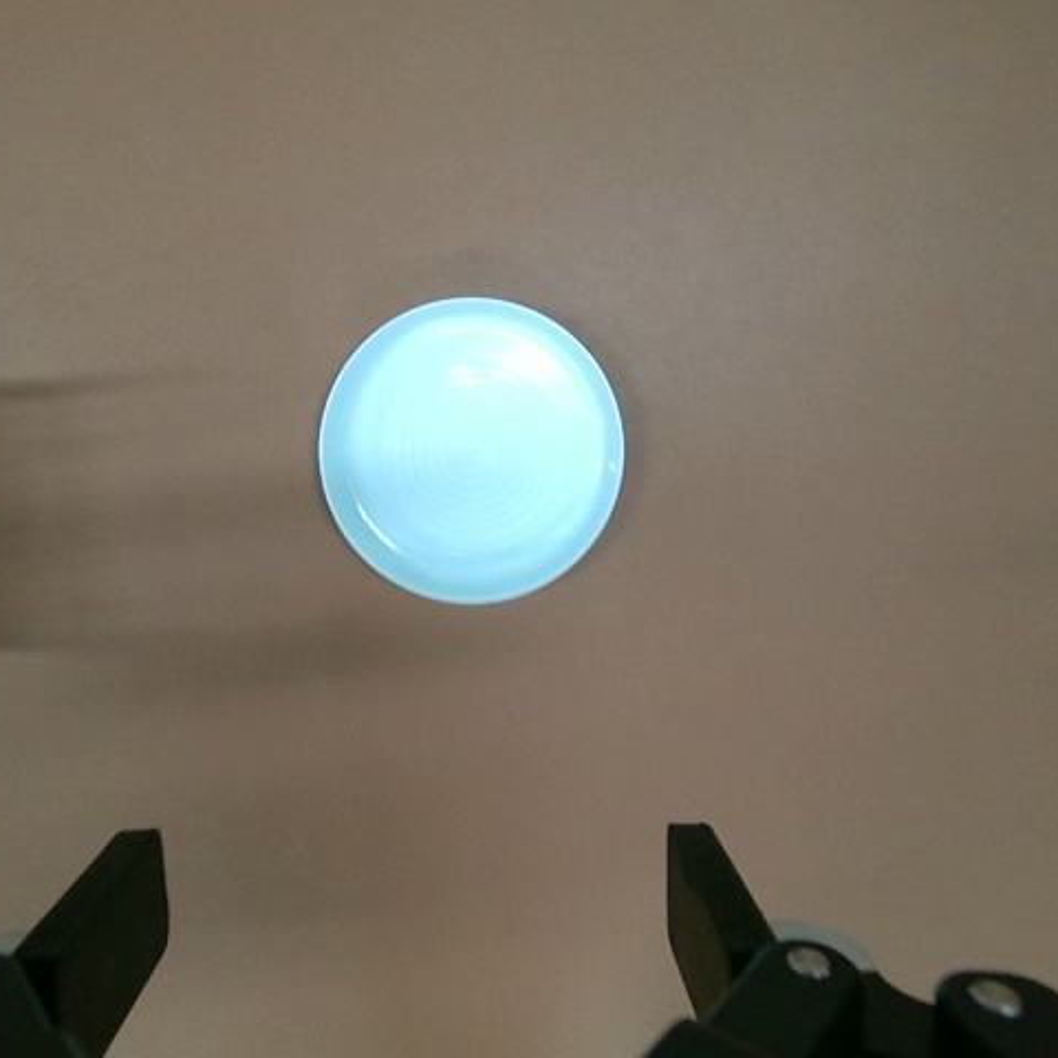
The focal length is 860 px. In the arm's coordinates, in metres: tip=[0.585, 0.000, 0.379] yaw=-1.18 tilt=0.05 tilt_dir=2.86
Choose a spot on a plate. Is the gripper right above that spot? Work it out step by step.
Plate: pixel (470, 428)
Spot straight below the gripper: (466, 538)
Error right in the picture: about 0.003 m
Error up in the picture: about 0.067 m
Picture right, in the arm's axes = (cos(yaw), sin(yaw)) = (cos(-1.18), sin(-1.18)) = (0.381, -0.925)
Picture up, in the arm's axes = (-sin(yaw), cos(yaw)) = (0.925, 0.381)
Move = error right * picture right + error up * picture up = 0.003 * (0.381, -0.925) + 0.067 * (0.925, 0.381) = (0.063, 0.023) m
New position = tip + move = (0.585, 0.000) + (0.063, 0.023) = (0.648, 0.023) m
Distance to move = sqrt(0.063^2 + 0.023^2) = 0.067 m
Lined up (within 0.02 m)? 0.067 >= 0.02, so no
